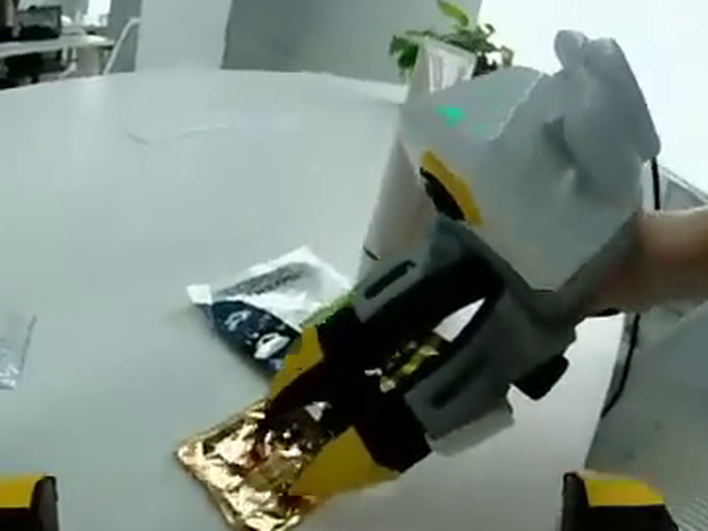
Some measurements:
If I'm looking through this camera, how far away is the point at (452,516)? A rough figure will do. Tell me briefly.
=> The point at (452,516) sits about 17cm away.
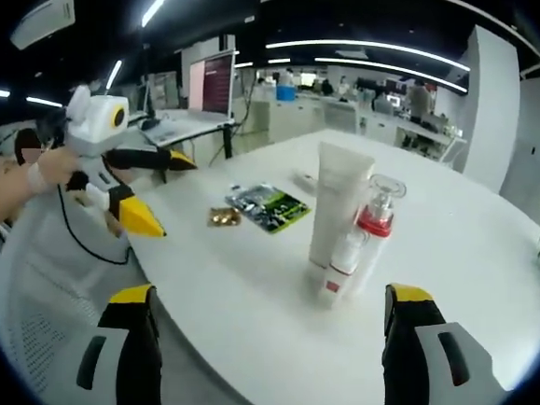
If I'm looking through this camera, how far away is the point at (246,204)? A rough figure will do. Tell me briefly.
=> The point at (246,204) sits about 42cm away.
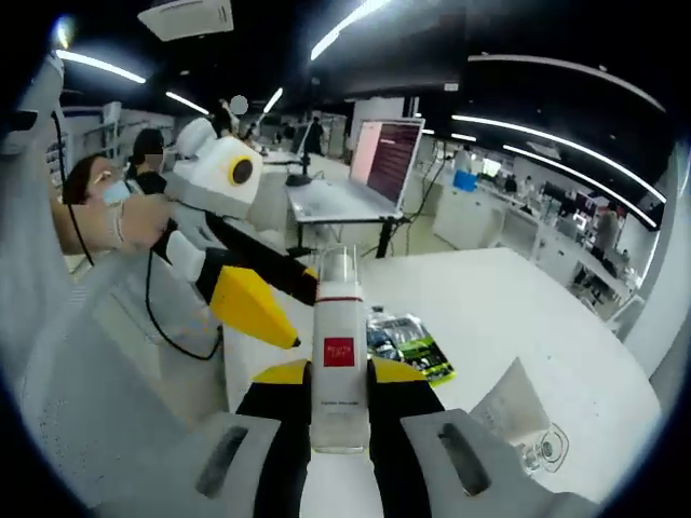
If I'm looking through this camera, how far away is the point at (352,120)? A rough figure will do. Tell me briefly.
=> The point at (352,120) sits about 441cm away.
